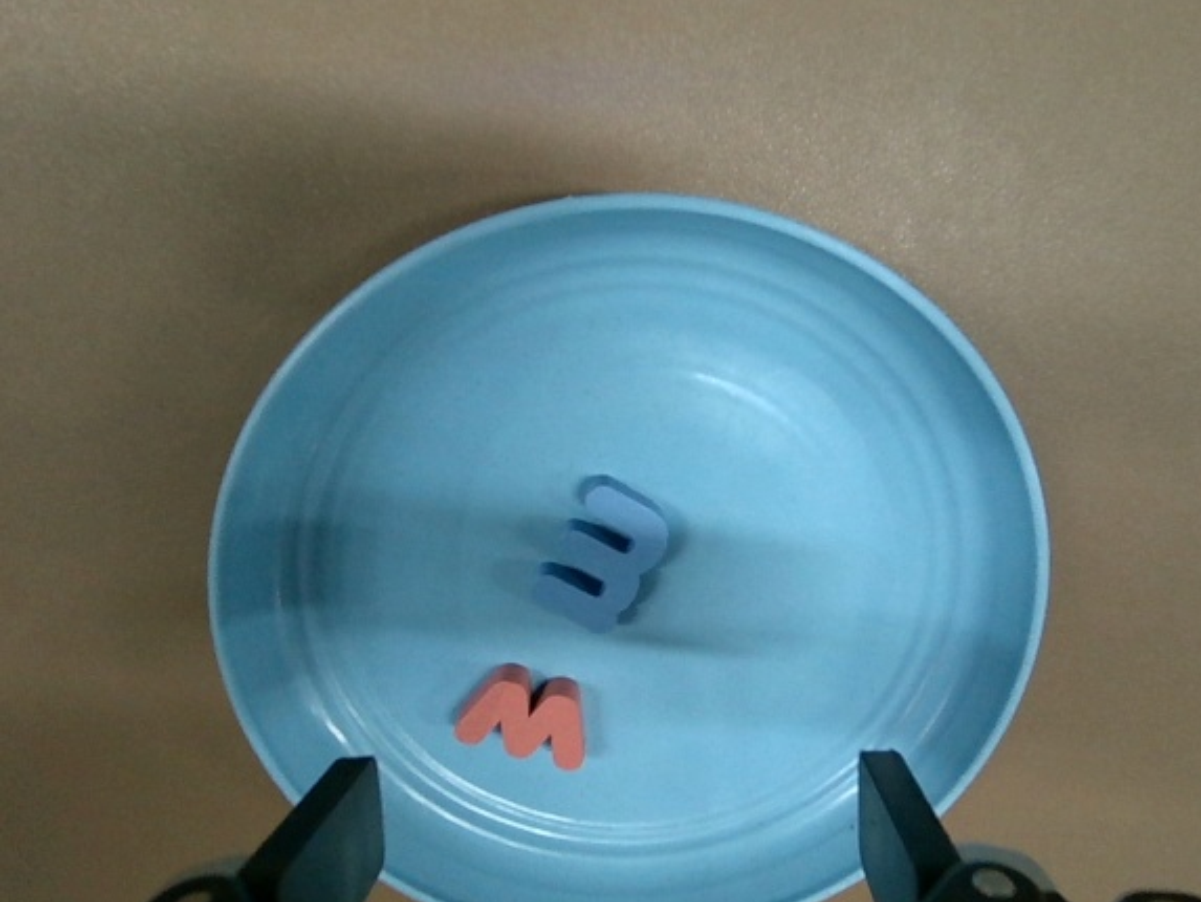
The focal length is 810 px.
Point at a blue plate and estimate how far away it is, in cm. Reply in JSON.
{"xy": [923, 464], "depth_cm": 20.3}
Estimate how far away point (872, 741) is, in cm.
22.4
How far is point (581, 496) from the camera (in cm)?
20.3
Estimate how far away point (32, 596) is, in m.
0.21
